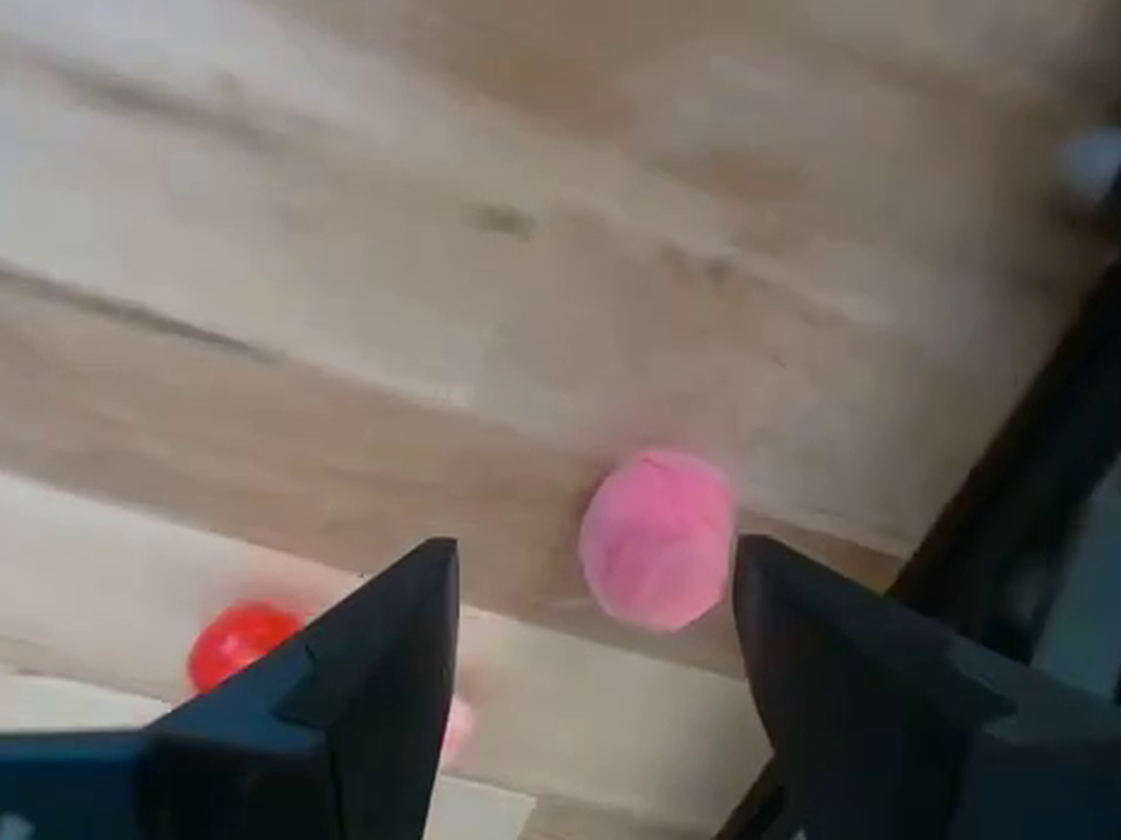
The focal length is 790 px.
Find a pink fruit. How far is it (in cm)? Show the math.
Pixel: (657, 535)
Edges: (643, 626), (669, 450)
Apparent size = √((669 - 643)² + (626 - 450)²) = 178 px
Real size ≈ 3.7 cm
Distance from the camera = focal length · real size / apparent size = 790 · 3.7 / 178 = 16.4 cm
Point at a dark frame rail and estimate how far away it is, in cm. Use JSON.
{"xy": [1095, 518], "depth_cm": 13.6}
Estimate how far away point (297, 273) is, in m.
0.142
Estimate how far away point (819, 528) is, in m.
0.169
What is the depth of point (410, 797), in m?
0.080
